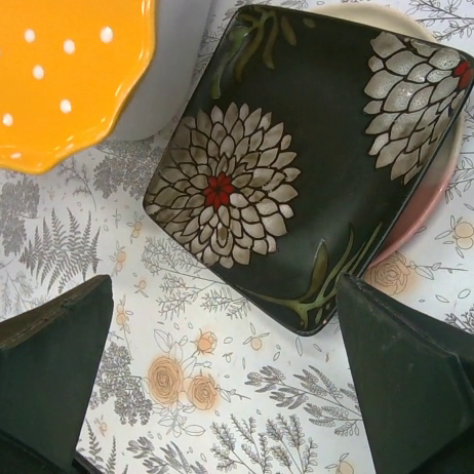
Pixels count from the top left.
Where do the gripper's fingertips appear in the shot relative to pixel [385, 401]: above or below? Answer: Above
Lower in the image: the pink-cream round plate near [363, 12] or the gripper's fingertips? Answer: The gripper's fingertips
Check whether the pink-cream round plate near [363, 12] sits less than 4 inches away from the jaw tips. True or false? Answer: False
